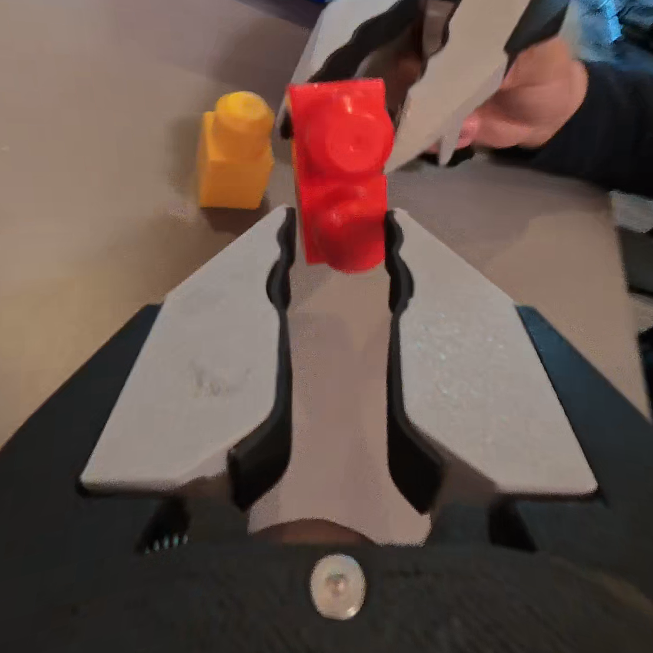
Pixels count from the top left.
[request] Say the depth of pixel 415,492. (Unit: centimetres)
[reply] Approximately 8.0 cm.
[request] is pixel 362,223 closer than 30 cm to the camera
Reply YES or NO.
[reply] YES.
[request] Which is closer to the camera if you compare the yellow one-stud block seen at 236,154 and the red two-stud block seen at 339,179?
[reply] The red two-stud block is closer.
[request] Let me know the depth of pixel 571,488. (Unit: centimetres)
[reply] It's 6.6 cm away.
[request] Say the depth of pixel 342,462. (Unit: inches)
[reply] Estimated at 8.7 in.
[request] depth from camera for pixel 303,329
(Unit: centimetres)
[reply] I'd say 23.8 cm.
